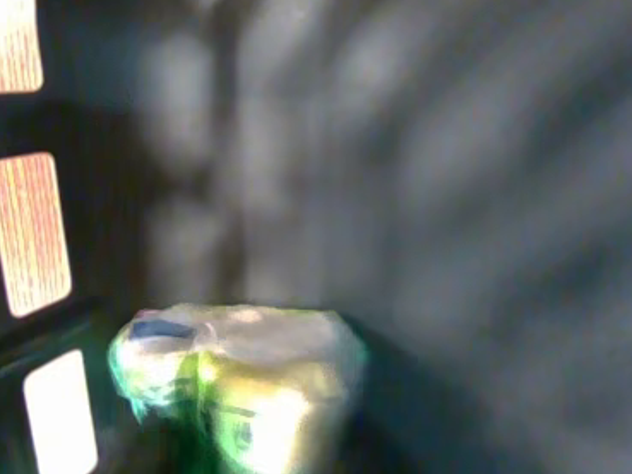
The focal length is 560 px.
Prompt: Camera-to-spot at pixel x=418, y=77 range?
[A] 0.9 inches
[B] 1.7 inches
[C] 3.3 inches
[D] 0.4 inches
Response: C

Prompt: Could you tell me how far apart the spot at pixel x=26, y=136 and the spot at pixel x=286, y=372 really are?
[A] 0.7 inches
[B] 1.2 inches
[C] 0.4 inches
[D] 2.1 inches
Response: D

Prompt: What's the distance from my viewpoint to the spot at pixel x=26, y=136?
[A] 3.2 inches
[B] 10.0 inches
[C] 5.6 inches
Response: A

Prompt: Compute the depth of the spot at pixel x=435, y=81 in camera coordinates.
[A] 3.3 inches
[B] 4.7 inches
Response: A

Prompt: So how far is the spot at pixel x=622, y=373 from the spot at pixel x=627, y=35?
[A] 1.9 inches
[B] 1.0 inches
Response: A

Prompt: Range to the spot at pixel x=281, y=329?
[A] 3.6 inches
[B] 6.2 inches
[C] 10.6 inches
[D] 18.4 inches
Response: A

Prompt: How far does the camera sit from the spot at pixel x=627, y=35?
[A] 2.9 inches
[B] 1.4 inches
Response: A

